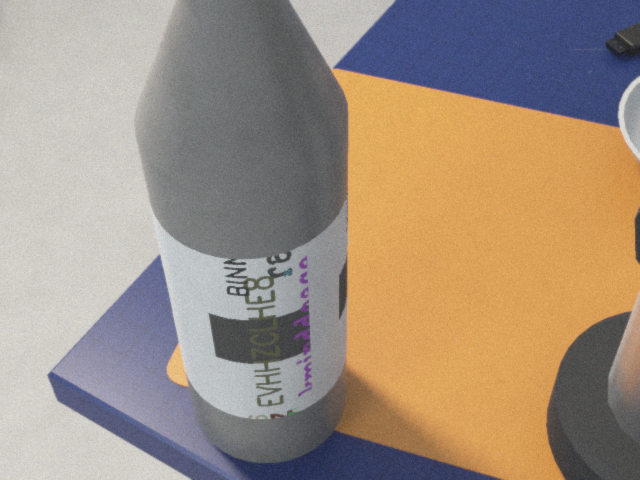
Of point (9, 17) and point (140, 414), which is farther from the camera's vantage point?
point (9, 17)

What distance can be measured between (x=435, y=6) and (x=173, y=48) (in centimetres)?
41.6

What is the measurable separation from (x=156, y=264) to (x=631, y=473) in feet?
0.885

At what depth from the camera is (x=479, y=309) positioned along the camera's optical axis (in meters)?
0.530

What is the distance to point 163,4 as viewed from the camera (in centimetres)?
191.4

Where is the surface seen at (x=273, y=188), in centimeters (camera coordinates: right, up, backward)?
(-1.5, 1.7, -33.5)

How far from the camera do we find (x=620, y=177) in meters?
0.591

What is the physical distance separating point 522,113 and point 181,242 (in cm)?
32.8

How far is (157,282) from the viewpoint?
0.547 meters

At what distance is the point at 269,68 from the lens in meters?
0.318

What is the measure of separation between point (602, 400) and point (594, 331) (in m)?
0.038

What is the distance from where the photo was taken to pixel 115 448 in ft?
4.252

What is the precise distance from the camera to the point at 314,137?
33.6 cm

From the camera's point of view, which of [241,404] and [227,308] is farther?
[241,404]

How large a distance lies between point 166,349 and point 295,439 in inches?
3.72

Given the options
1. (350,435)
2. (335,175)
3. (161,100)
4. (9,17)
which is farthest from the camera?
(9,17)

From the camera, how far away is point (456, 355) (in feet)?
1.678

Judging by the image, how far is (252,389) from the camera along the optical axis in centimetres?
42.5

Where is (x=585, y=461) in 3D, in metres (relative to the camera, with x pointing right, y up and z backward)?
(0.115, -0.096, -0.437)

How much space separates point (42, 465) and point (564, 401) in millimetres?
973

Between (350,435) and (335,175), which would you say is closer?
(335,175)

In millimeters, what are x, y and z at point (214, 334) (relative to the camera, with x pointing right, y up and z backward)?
(-42, -38, -400)

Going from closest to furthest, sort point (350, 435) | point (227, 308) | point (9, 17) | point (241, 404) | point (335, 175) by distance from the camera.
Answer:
1. point (335, 175)
2. point (227, 308)
3. point (241, 404)
4. point (350, 435)
5. point (9, 17)
